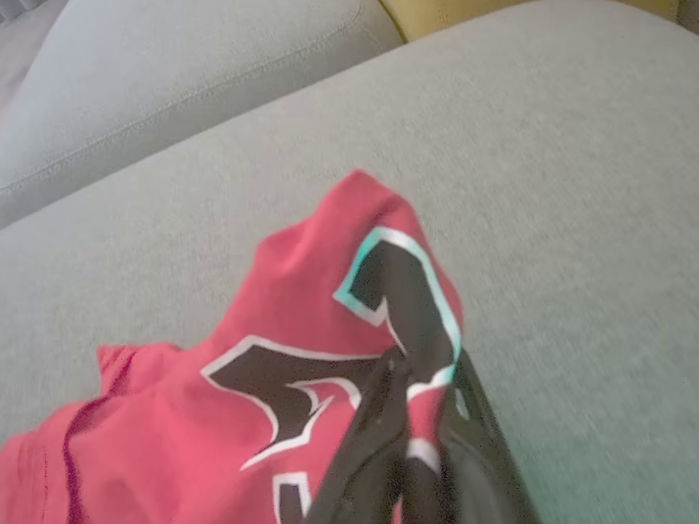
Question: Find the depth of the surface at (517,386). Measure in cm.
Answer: 17.4 cm from the camera.

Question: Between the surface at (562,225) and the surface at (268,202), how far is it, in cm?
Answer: Somewhere around 17.1 cm.

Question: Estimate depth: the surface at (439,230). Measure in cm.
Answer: Depth: 23.8 cm.

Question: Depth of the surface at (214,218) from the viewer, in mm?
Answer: Roughly 311 mm from the viewpoint.

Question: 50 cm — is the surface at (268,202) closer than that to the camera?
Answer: yes

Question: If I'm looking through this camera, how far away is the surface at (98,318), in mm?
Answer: It's roughly 283 mm from the lens.

